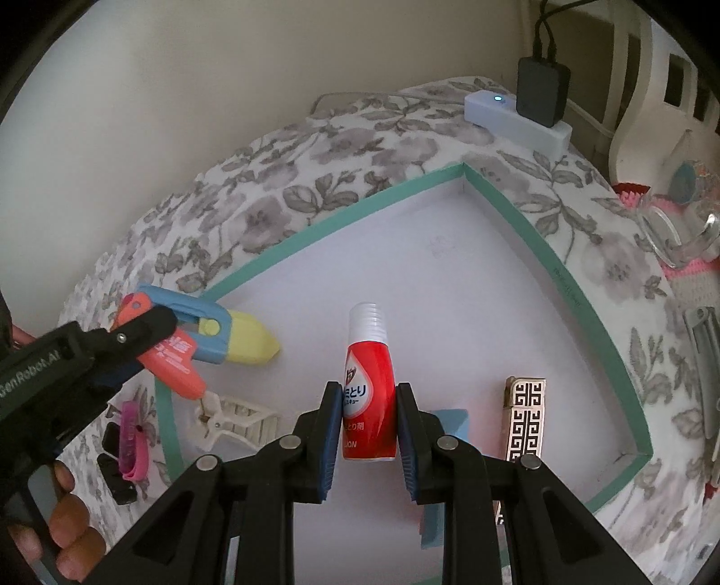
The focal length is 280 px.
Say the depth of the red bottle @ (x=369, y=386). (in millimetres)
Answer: 106 mm
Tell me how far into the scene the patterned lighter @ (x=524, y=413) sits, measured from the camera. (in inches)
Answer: 4.6 in
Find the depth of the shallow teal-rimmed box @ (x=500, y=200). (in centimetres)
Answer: 15.8 cm
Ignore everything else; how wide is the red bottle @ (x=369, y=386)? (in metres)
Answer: 0.021 m
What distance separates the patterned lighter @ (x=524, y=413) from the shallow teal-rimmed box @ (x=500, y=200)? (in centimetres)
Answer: 13.3 cm
